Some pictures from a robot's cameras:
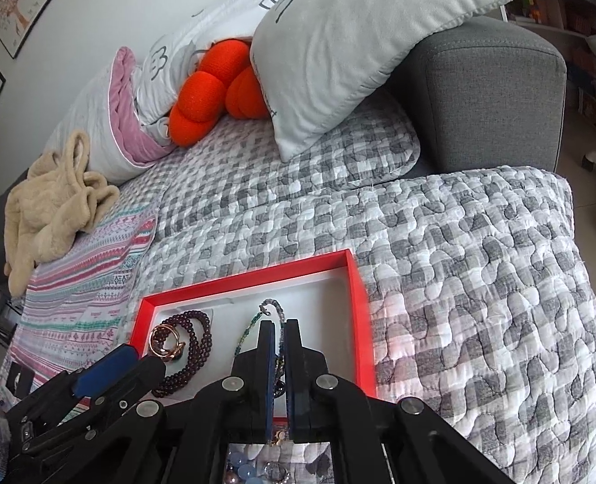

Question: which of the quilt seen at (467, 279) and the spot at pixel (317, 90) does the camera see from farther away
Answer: spot at pixel (317, 90)

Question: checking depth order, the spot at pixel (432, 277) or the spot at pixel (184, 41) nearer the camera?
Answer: spot at pixel (432, 277)

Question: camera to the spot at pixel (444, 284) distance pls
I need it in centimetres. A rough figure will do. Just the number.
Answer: 18

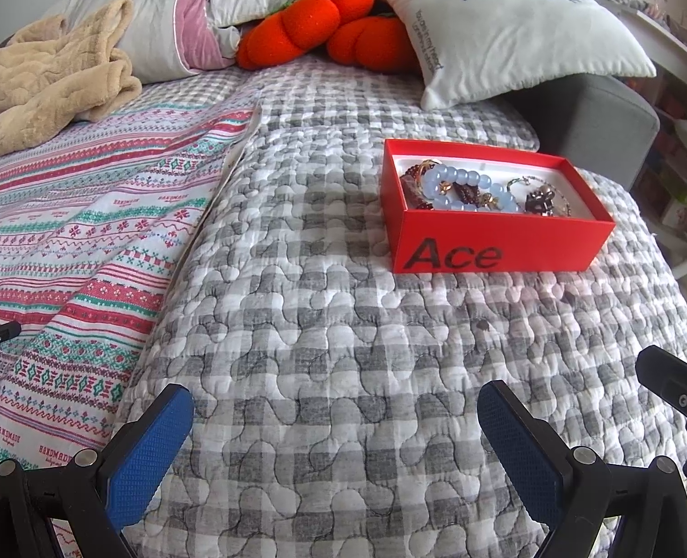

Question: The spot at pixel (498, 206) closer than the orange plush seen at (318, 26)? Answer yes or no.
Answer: Yes

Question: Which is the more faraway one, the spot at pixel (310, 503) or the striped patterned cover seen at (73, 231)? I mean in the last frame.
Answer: striped patterned cover seen at (73, 231)

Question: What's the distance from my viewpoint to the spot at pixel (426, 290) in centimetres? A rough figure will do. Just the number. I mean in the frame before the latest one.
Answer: 18

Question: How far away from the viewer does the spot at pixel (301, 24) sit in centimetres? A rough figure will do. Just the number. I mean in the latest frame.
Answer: 53

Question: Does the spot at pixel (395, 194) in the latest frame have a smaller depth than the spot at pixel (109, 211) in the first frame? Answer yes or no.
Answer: Yes

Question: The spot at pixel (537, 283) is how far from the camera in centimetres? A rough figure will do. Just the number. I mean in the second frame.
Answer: 23

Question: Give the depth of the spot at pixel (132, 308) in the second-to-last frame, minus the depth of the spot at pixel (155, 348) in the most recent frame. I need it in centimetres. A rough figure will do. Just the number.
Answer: 10

